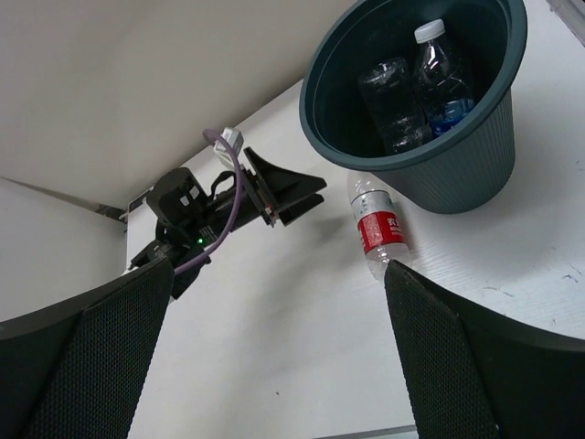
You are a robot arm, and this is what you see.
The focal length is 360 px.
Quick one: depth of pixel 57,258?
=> 955mm.
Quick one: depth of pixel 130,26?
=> 641mm.
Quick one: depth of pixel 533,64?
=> 517mm.
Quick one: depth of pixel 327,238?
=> 646mm.
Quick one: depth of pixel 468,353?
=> 79mm.
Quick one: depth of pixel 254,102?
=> 861mm.
